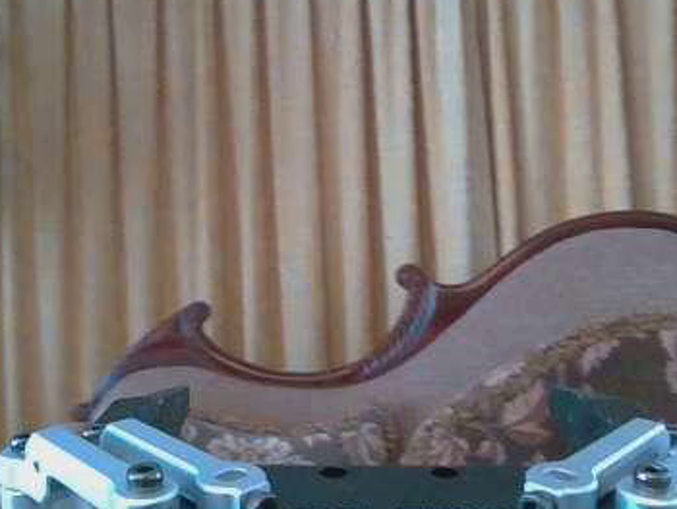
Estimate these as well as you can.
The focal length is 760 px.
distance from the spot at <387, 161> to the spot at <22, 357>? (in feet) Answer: 4.7 ft
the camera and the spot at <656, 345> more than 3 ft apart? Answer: yes
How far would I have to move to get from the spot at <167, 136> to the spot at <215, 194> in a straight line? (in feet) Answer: 0.9 ft
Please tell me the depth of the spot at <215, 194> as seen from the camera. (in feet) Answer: 8.2 ft
